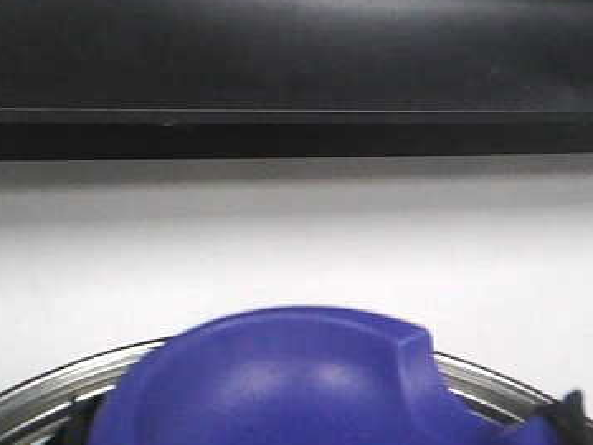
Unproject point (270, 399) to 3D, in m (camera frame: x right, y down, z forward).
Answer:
(-0.004, 0.025, 0.116)

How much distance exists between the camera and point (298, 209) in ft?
1.490

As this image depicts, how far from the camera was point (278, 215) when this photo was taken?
0.452 meters

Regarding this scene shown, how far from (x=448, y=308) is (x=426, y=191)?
2.99 inches

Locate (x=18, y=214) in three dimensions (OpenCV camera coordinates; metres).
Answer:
(-0.137, -0.004, 0.412)

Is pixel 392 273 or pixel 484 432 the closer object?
pixel 484 432

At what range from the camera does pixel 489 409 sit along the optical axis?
0.655 ft

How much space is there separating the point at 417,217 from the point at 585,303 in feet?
0.449

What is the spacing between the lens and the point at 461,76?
16.11 inches

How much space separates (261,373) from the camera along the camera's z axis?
0.389 feet

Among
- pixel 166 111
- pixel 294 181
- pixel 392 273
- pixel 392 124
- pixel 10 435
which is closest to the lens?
pixel 10 435

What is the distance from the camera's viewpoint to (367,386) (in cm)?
11.7

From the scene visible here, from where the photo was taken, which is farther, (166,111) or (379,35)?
(379,35)

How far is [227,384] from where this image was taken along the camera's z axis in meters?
0.117

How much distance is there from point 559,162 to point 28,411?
38.0 centimetres

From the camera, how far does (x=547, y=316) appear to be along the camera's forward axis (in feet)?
1.693

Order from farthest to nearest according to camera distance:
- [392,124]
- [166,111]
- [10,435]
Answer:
1. [392,124]
2. [166,111]
3. [10,435]

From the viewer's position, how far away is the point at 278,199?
17.70 inches

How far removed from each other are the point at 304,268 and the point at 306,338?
0.342 meters

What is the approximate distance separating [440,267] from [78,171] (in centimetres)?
21.5

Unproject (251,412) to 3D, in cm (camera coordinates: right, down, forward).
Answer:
(-0.6, 2.7, 11.5)

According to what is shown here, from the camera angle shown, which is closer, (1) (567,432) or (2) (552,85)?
(1) (567,432)

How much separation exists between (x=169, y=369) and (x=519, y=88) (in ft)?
1.124
